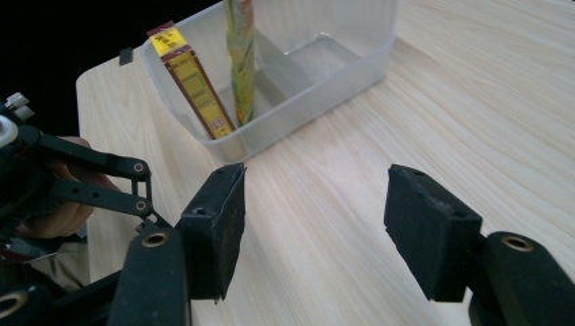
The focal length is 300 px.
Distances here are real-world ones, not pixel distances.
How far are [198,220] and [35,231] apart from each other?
187 mm

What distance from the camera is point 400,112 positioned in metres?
0.302

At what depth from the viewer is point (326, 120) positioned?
0.315 m

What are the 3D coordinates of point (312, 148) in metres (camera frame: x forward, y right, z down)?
(0.296, 0.026, -0.014)

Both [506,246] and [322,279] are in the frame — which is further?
[322,279]

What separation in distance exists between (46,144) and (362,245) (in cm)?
22.3

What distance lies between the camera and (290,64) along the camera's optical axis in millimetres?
382

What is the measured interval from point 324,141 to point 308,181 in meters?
0.048

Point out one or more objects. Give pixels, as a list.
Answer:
- clear bin [318, 75]

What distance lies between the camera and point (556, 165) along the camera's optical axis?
0.780 ft

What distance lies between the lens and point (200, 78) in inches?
8.90

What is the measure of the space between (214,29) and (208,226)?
12.56 inches

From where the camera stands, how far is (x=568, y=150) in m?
0.243

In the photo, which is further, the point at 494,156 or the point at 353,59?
the point at 353,59

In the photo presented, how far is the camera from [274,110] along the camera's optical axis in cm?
26.5

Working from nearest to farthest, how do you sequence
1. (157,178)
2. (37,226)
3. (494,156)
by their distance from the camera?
(37,226), (494,156), (157,178)

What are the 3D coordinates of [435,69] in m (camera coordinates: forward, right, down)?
(0.326, 0.166, -0.103)

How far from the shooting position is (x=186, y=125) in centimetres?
24.9
